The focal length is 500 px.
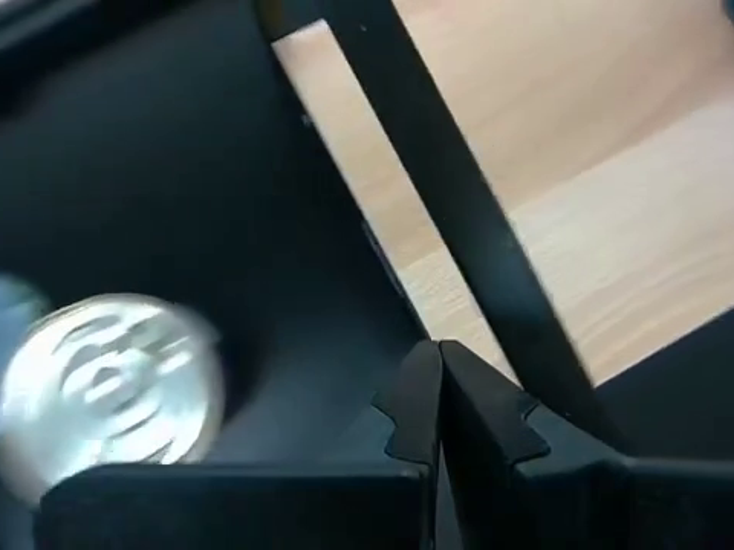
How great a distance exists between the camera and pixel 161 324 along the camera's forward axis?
0.696ft

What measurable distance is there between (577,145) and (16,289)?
0.262 m

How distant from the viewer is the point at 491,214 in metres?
0.214

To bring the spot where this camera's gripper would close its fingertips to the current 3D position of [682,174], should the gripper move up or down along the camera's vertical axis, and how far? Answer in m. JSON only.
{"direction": "up", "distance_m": 0.066}

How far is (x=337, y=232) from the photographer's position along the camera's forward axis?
0.240 meters

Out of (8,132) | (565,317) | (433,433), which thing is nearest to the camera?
(433,433)

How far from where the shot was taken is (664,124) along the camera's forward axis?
0.713ft

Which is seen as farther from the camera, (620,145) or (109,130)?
(109,130)

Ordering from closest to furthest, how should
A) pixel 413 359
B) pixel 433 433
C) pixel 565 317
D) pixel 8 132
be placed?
pixel 433 433 → pixel 413 359 → pixel 565 317 → pixel 8 132

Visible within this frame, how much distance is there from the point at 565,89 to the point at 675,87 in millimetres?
51

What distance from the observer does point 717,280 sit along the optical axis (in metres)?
0.215

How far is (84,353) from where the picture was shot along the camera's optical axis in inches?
8.17

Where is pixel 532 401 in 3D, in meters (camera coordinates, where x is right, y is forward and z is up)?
(0.026, 0.074, -0.019)

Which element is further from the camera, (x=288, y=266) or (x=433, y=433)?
(x=288, y=266)

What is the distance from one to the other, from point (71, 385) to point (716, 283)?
0.929 feet

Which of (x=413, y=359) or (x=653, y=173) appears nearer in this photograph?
(x=413, y=359)

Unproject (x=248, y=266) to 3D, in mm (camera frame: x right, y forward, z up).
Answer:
(-57, 244, 4)

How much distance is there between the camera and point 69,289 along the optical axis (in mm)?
245

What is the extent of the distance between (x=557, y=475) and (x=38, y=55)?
291mm

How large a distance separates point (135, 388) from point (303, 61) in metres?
0.162

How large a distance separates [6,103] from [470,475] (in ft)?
0.909

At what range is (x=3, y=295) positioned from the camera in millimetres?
225

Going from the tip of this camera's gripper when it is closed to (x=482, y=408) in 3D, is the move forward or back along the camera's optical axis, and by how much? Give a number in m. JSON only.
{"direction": "back", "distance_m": 0.036}

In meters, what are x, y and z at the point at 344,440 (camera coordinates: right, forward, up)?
(-0.003, 0.064, -0.021)

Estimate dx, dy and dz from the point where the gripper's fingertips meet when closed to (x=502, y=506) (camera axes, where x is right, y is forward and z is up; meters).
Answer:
(0.000, -0.046, -0.010)

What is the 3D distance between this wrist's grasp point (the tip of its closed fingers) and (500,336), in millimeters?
115

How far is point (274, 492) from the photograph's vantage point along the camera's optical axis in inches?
1.34
